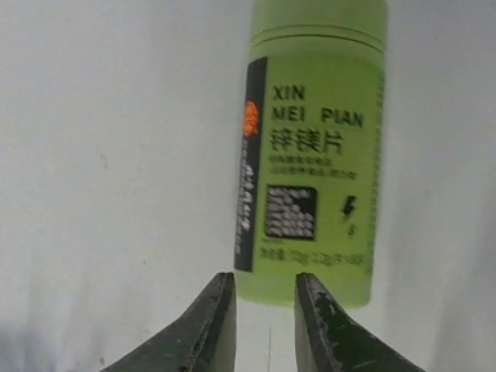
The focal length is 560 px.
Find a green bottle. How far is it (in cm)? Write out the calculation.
Pixel: (313, 104)
Edges: (242, 139), (380, 147)
Size in pixels = √((380 - 242)² + (147 - 139)²) = 138 px
Actual size ≈ 4.6 cm
Distance from the camera = focal length · actual size / size in pixels = 560 · 4.6 / 138 = 18.7 cm
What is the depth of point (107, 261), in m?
0.231
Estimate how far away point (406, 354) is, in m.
0.221
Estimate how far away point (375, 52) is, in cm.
18.4
